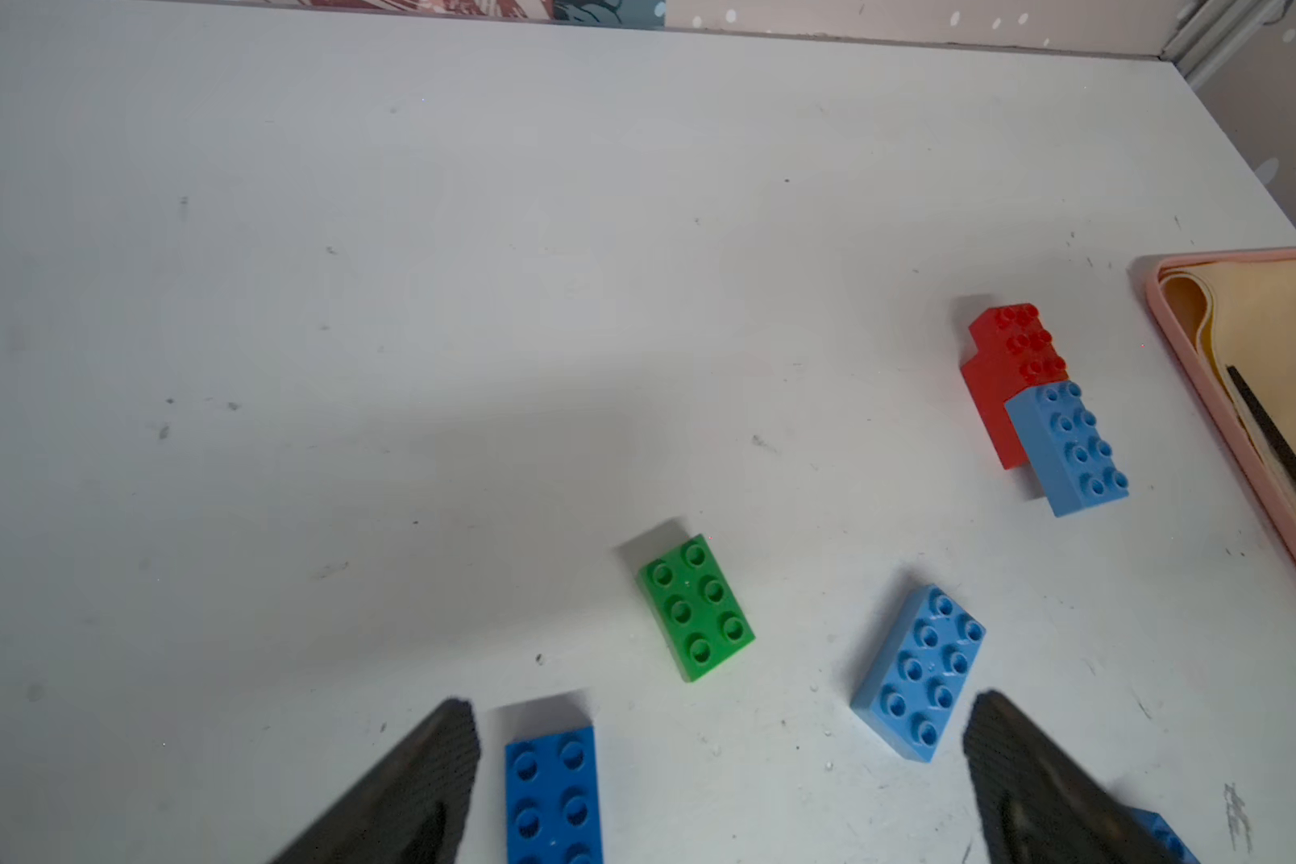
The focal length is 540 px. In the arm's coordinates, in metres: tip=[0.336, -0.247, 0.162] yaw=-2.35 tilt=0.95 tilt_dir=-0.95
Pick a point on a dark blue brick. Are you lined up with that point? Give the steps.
Dark blue brick: at (554, 814)
Spot straight below the gripper: (636, 710)
Gap right in the image ≈ -0.029 m
Gap up in the image ≈ -0.030 m
Image right, in the arm's axes = (cos(yaw), sin(yaw)) = (cos(-2.35), sin(-2.35)) = (-0.703, -0.711)
Image up, in the arm's axes = (-sin(yaw), cos(yaw)) = (0.711, -0.703)
Move = gap right × image right + gap up × image up = -0.029 × (-0.703, -0.711) + (-0.030) × (0.711, -0.703) = (-0.001, 0.042) m
New position = tip + move = (0.336, -0.247) + (-0.001, 0.042) = (0.335, -0.205) m
Distance to move = √((-0.001)² + 0.042²) = 0.042 m
Lined up (within 0.02 m)? 0.042 ≥ 0.02, so no
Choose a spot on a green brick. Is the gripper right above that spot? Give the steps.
Green brick: at (695, 608)
Spot straight below the gripper: (636, 710)
Gap right in the image ≈ 0.021 m
Gap up in the image ≈ 0.036 m
Image right, in the arm's axes = (cos(yaw), sin(yaw)) = (cos(-2.35), sin(-2.35)) = (-0.703, -0.711)
Image up, in the arm's axes = (-sin(yaw), cos(yaw)) = (0.711, -0.703)
Move = gap right × image right + gap up × image up = 0.021 × (-0.703, -0.711) + 0.036 × (0.711, -0.703) = (0.011, -0.040) m
New position = tip + move = (0.336, -0.247) + (0.011, -0.040) = (0.347, -0.287) m
Distance to move = √(0.011² + (-0.040)²) = 0.041 m
Lined up (within 0.02 m)? 0.041 ≥ 0.02, so no
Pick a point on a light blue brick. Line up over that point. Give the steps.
Light blue brick: at (920, 672)
Spot straight below the gripper: (636, 710)
Gap right in the image ≈ 0.118 m
Gap up in the image ≈ 0.013 m
Image right, in the arm's axes = (cos(yaw), sin(yaw)) = (cos(-2.35), sin(-2.35)) = (-0.703, -0.711)
Image up, in the arm's axes = (-sin(yaw), cos(yaw)) = (0.711, -0.703)
Move = gap right × image right + gap up × image up = 0.118 × (-0.703, -0.711) + 0.013 × (0.711, -0.703) = (-0.074, -0.093) m
New position = tip + move = (0.336, -0.247) + (-0.074, -0.093) = (0.262, -0.340) m
Distance to move = √((-0.074)² + (-0.093)²) = 0.119 m
Lined up already (within 0.02 m)? 0.119 ≥ 0.02, so no
